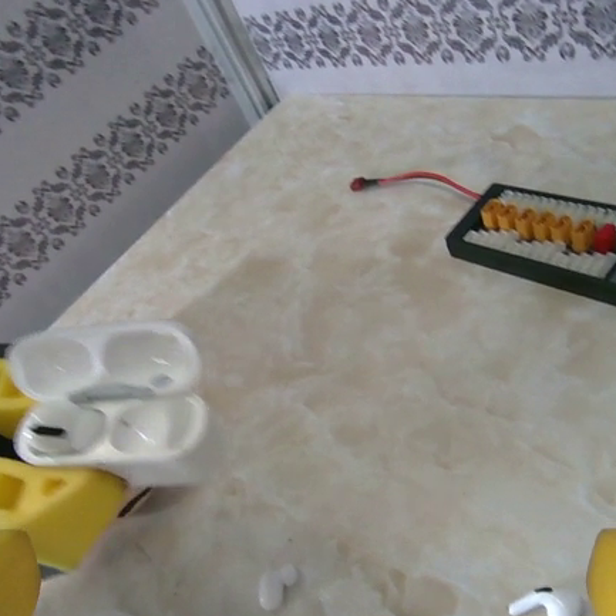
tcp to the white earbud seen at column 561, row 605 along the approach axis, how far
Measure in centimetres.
Around 10.6 centimetres forward.
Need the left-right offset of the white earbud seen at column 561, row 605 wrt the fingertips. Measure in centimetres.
Probably 11.3 centimetres to the right.
